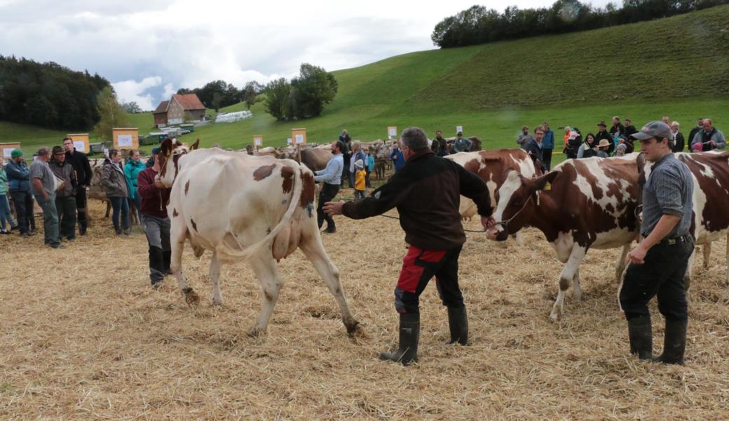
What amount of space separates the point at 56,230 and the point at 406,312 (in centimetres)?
977

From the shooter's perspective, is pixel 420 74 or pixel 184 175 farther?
pixel 420 74

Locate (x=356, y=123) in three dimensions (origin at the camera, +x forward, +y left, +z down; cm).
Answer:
(5159, 78, -844)

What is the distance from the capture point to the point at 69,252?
10820 mm

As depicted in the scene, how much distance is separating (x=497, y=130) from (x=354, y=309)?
34587 millimetres

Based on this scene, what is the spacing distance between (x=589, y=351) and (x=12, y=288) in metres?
7.94

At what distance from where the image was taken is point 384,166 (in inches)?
939

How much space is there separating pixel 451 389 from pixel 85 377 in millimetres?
3040

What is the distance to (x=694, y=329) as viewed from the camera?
210 inches

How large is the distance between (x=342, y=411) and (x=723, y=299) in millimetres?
4918

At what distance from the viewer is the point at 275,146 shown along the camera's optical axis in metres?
42.4

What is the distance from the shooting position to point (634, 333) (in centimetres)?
456

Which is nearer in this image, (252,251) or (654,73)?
(252,251)

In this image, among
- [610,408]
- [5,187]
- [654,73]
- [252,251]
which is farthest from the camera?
[654,73]

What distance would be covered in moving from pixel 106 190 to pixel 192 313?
289 inches

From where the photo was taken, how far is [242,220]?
17.7ft

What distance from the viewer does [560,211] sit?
19.4 ft

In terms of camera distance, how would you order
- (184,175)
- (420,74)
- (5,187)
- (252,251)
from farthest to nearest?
(420,74) > (5,187) > (184,175) > (252,251)

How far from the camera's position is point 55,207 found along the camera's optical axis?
1153cm

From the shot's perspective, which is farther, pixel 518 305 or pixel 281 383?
pixel 518 305

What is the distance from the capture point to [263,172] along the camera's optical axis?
5406 mm

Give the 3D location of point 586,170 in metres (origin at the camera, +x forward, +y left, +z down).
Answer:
(6.20, -2.58, -0.47)

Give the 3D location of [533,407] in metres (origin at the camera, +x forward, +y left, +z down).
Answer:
(3.85, -1.22, 1.42)
